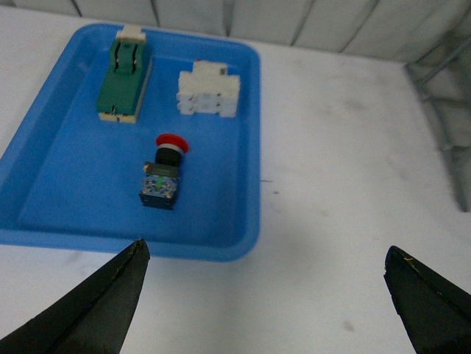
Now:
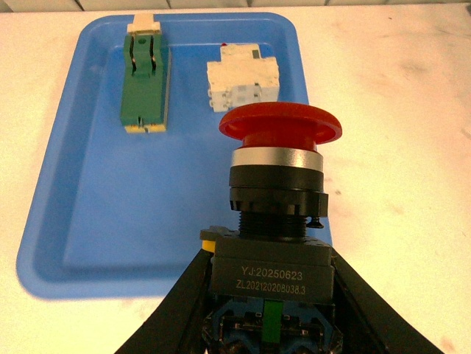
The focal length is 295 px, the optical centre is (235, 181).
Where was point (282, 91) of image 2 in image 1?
[240, 104]
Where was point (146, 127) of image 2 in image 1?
[118, 116]
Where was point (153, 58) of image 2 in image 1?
[134, 61]
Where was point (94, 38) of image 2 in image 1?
[86, 39]
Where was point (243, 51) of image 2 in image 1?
[212, 68]
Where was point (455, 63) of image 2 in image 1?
[388, 106]
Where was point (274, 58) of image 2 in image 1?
[237, 77]
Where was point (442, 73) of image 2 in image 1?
[377, 112]
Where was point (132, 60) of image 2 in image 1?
[116, 60]
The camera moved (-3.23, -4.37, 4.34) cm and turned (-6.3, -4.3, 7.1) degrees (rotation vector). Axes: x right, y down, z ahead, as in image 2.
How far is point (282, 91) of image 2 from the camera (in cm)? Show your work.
Match in image 1: (240, 104)
Lens distortion: small
With the camera's turn undone = (240, 104) rotated by (6.3, 4.3, -7.1) degrees = (251, 67)
Parallax in x = 251 − 282 = -31 px
Pixels from centre = 251 − 235 = 16 px
Depth = (focal length × move right − pixels from centre × move ahead) / parallax = (295 × (-3.23) − 16 × 4.34) / (-31) = (-952.85 − 69.44) / (-31) = -1022.29 / (-31) = 33.0 cm
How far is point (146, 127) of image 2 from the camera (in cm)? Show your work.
Match in image 1: (118, 116)
Lens distortion: small
With the camera's turn undone = (118, 116) rotated by (6.3, 4.3, -7.1) degrees = (131, 97)
Parallax in y = 97 − 127 = -30 px
Pixels from centre = 97 − 181 = -84 px
Depth = (focal length × move down − pixels from centre × move ahead) / parallax = (295 × (-4.37) − (-84) × 4.34) / (-30) = (-1289.15 − (-364.56)) / (-30) = -924.59 / (-30) = 30.8 cm
